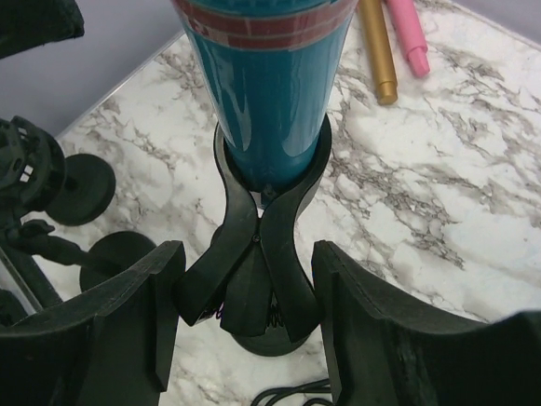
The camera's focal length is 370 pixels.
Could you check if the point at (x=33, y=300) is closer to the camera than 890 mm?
Yes
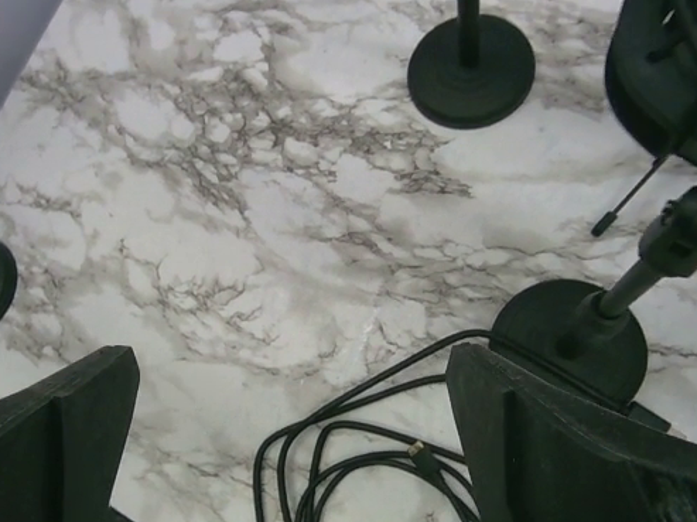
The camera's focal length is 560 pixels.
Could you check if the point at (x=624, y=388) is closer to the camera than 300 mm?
No
